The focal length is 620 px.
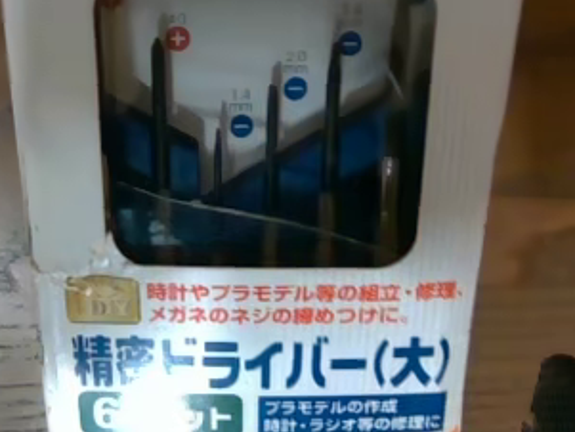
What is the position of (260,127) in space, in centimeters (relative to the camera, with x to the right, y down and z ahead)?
(-0.5, -1.5, 10.7)

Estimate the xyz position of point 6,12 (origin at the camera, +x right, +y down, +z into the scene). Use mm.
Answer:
(-40, -29, 83)

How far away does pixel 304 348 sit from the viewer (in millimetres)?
104

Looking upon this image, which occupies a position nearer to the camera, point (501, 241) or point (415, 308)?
point (415, 308)

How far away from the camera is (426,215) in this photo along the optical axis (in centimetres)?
9.9

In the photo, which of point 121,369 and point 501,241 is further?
point 501,241

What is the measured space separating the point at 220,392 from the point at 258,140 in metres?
0.043

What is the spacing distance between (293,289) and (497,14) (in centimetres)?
5.1

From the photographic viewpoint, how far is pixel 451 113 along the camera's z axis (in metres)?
0.094

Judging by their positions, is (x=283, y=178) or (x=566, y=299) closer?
(x=283, y=178)

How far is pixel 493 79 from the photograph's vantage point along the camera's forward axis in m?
0.093

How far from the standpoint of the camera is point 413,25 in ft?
0.314

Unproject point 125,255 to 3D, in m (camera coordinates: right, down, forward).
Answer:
(-0.026, 0.006, 0.097)

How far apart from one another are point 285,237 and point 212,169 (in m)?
0.018

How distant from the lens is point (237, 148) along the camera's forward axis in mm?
108

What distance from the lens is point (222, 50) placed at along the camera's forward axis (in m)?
0.102

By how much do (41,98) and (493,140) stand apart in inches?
2.68

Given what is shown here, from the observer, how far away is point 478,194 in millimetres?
99

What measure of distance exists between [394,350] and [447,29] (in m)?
0.052

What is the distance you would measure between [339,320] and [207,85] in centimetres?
4.5

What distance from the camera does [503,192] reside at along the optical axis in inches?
4.90
